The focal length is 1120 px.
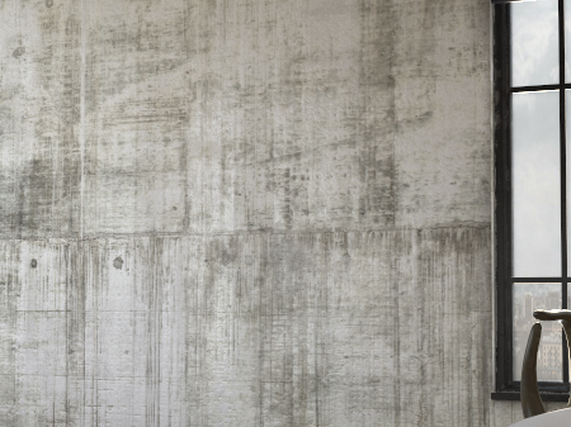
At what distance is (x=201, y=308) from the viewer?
656 cm

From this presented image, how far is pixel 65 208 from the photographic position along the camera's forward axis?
22.9 ft

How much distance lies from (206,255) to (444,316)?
4.82ft

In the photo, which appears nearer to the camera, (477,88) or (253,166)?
(477,88)

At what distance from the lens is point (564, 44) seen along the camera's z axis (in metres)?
6.02

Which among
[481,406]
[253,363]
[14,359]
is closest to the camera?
[481,406]

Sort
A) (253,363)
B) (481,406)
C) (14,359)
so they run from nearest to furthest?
(481,406)
(253,363)
(14,359)

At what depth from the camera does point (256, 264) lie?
646cm

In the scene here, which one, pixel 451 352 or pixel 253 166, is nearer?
pixel 451 352

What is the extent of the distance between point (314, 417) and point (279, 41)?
7.11ft

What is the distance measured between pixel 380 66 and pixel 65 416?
283cm

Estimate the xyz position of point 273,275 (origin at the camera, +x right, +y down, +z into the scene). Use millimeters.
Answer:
(-68, 356, 6416)

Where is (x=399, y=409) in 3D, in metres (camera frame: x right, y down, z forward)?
(0.62, 1.07, 6.06)

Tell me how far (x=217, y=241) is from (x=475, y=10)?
1961mm

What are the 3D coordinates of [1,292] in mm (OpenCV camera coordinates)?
(-1779, 495, 7100)

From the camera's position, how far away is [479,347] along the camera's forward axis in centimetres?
593

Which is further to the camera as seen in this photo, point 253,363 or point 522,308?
point 253,363

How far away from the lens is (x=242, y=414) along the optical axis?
21.0ft

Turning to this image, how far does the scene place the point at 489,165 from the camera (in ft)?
19.7

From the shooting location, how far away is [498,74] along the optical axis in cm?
611

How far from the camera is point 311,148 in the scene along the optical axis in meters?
6.40

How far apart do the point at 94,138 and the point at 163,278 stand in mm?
993

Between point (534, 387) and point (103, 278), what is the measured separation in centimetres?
280
